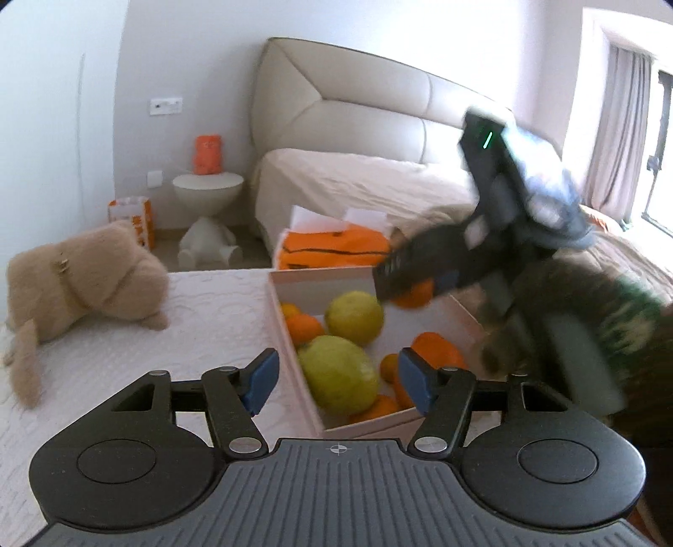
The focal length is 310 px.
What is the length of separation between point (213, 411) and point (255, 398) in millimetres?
30

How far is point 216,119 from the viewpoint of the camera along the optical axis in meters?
1.33

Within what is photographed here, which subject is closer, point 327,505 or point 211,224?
point 327,505

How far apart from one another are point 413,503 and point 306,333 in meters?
0.26

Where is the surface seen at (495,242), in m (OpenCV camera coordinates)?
(0.091, -0.020, 0.165)

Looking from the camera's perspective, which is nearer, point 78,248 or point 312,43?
point 78,248

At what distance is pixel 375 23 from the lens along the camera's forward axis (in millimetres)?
1287

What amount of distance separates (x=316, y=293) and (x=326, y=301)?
2.0 cm

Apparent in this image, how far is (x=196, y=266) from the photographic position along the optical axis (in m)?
1.37

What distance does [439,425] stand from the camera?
6.8 centimetres

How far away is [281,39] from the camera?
114.1 centimetres

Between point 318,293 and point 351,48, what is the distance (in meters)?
1.56

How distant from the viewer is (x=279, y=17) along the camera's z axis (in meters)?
1.14

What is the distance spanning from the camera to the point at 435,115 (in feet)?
5.21

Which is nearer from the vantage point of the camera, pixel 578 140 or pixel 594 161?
pixel 578 140

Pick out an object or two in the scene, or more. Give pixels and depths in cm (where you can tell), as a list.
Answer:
- pale pink box (290, 324)
- orange bag (332, 250): 39.7 cm
- white side table (208, 189): 122.8 cm
- beige plush toy (80, 274): 23.8 cm

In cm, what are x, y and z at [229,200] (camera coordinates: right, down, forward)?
(-48.1, -34.9, 132.8)

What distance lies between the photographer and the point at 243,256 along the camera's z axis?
1.50 metres
